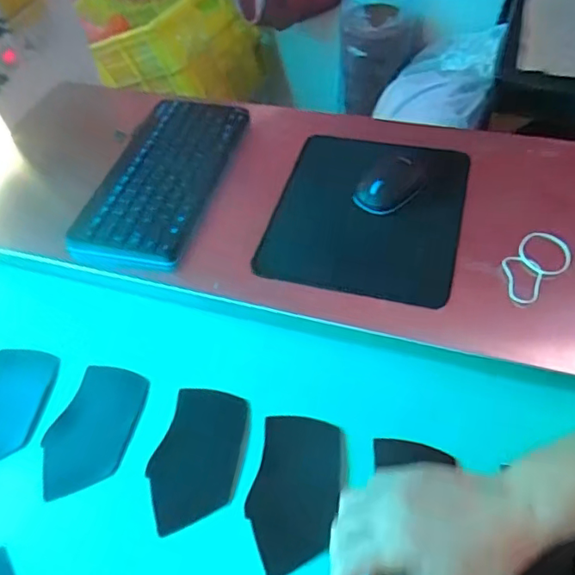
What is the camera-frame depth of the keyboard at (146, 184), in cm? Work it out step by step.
Edge pixels: (198, 102), (115, 261)
Physical size across the view ≈ 22.6 cm
Size in pixels = √((198 - 115)² + (261 - 102)²) = 179 px
Focal length ≈ 550 px
Depth = focal length · physical size / size in pixels = 550 · 22.6 / 179 = 69.4 cm
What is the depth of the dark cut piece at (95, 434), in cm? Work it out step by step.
Edge pixels: (117, 368), (49, 501)
Physical size across the view ≈ 14.1 cm
Size in pixels = √((117 - 49)² + (501 - 368)²) = 149 px
Depth = focal length · physical size / size in pixels = 550 · 14.1 / 149 = 52.0 cm
